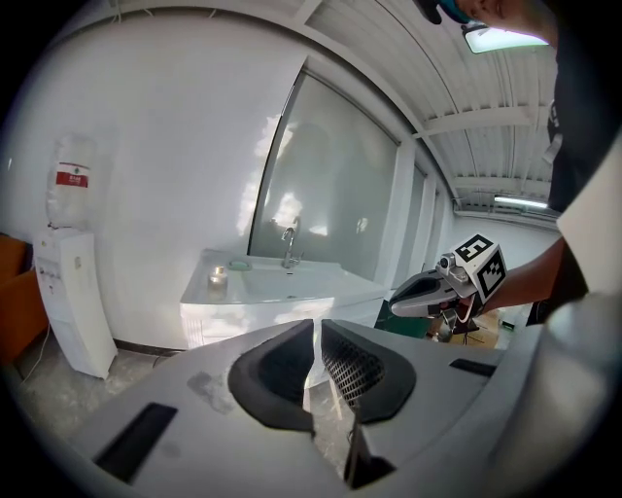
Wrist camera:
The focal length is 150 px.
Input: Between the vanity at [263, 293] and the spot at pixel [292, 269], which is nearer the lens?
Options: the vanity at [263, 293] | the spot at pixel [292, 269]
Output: the vanity at [263, 293]
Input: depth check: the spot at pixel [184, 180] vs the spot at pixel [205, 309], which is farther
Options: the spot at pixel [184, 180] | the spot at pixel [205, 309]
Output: the spot at pixel [184, 180]
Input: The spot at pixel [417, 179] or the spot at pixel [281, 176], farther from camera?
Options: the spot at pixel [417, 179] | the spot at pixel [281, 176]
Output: the spot at pixel [417, 179]
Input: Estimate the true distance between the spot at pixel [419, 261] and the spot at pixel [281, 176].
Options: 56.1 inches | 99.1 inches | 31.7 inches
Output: 99.1 inches
